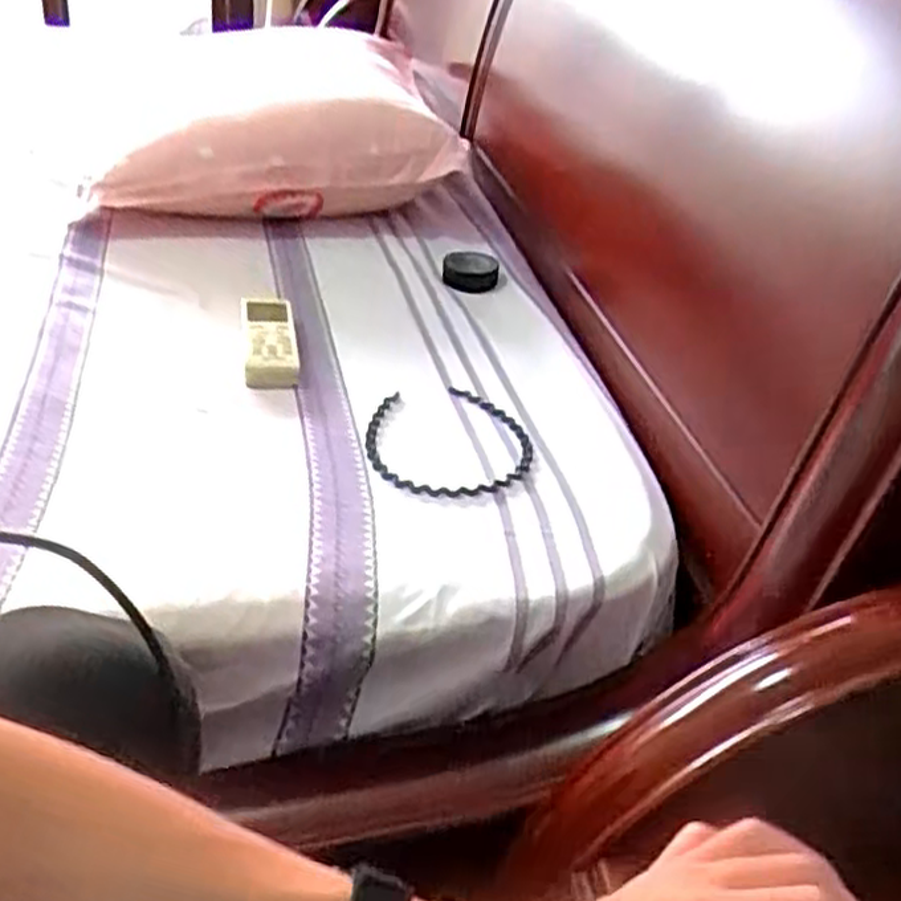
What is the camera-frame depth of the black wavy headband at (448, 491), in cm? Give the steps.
Edge pixels: (364, 444), (533, 444)
Real size parallel to the image plane ≈ 12.4 cm
Size in the image = 533 - 364 = 169 px
Focal length ≈ 910 px
Depth = focal length * real size / size in the image = 910 * 12.4 / 169 = 66.8 cm
